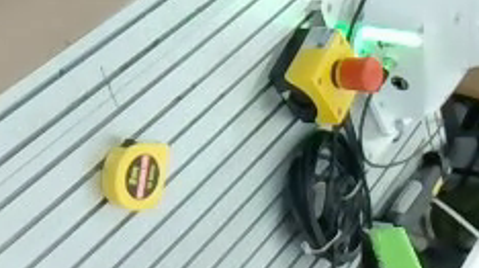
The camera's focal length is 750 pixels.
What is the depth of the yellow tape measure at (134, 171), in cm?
66.0
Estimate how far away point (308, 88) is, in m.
0.761
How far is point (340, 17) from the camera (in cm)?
87.0
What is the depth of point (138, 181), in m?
0.636
